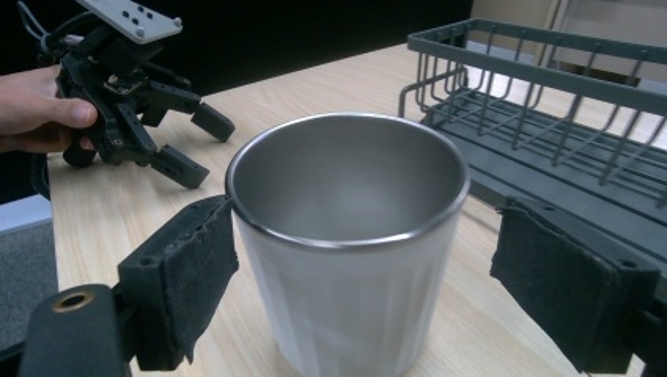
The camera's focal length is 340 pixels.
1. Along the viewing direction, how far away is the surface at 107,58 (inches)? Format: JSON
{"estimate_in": 9.7}
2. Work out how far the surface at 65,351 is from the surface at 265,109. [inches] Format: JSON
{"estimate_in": 15.4}
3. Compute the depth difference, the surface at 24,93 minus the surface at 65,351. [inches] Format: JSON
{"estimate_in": 7.7}
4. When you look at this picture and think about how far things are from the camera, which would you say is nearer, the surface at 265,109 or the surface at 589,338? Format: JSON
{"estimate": "surface at 589,338"}
